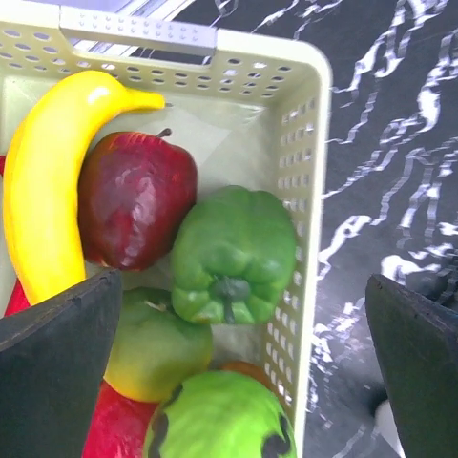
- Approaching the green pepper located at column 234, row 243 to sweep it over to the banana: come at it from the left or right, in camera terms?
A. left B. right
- B. right
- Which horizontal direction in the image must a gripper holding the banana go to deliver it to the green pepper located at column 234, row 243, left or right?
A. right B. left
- A. right
